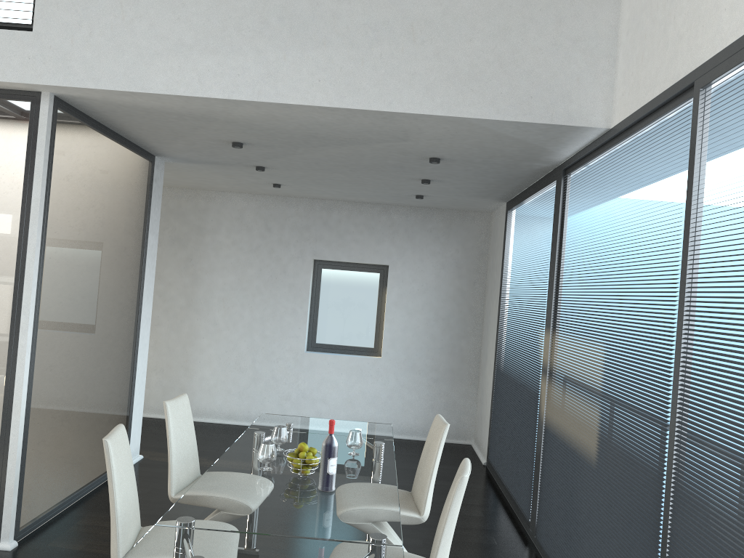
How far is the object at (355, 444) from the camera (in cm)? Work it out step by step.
Endpoints: (354, 428), (354, 455)
Actual size ≈ 15.5 cm
Size in pixels = 455 - 428 = 27 px
Focal length ≈ 640 px
Depth = focal length × actual size / size in pixels = 640 × 15.5 / 27 = 367.4 cm
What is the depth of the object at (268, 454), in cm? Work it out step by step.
Endpoints: (263, 442), (263, 470)
Actual size ≈ 14.0 cm
Size in pixels = 470 - 442 = 28 px
Depth = focal length × actual size / size in pixels = 640 × 14.0 / 28 = 320.0 cm
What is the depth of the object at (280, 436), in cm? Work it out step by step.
Endpoints: (277, 425), (277, 450)
Actual size ≈ 14.5 cm
Size in pixels = 450 - 425 = 25 px
Depth = focal length × actual size / size in pixels = 640 × 14.5 / 25 = 371.2 cm
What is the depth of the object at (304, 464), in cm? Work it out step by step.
Endpoints: (285, 460), (320, 460)
Actual size ≈ 17.2 cm
Size in pixels = 320 - 285 = 35 px
Depth = focal length × actual size / size in pixels = 640 × 17.2 / 35 = 314.5 cm
